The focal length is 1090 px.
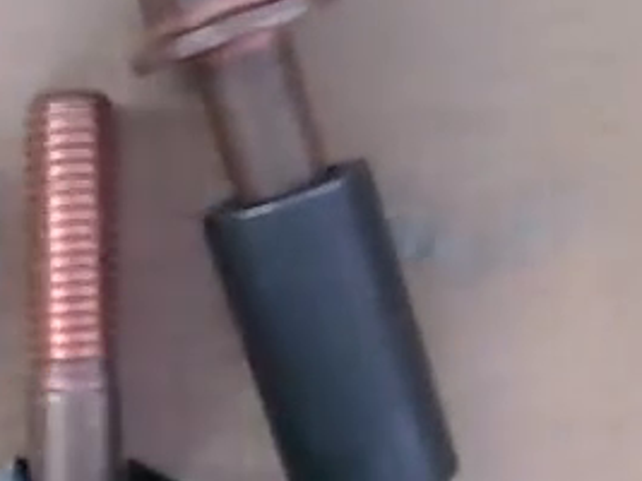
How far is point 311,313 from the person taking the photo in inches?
3.58

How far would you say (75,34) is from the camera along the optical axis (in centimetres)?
9.3

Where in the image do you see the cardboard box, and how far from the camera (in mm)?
(479,37), 103 mm

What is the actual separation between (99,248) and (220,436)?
25mm

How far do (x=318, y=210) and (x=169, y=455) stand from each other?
0.095 ft

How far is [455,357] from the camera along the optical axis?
0.355ft

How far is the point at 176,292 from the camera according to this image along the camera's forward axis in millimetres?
99

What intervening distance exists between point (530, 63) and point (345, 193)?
2.5cm

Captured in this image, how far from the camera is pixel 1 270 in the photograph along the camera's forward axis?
94 mm

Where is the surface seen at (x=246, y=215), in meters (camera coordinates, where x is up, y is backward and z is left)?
(0.002, -0.089, 0.006)

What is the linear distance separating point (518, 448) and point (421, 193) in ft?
0.092

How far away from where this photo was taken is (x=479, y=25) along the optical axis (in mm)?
103

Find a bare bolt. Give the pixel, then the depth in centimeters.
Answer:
(73, 229), 8.6 centimeters

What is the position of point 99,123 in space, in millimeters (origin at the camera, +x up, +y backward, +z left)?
(9, -86, 17)

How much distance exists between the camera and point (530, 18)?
104 mm

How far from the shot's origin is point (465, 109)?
10.4 cm
